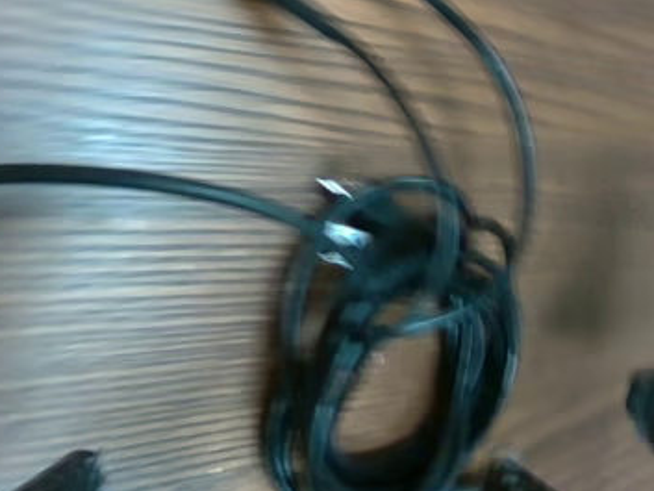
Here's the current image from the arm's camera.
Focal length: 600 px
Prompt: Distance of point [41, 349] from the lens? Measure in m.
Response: 0.158 meters

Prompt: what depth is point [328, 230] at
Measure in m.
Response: 0.201 meters

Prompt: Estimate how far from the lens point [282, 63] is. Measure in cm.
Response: 19.3 centimeters

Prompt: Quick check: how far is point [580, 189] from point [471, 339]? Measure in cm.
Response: 9.2 centimeters

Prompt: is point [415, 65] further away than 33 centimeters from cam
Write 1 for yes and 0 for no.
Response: 0

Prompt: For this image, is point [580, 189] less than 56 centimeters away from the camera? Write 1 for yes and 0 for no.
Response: 1

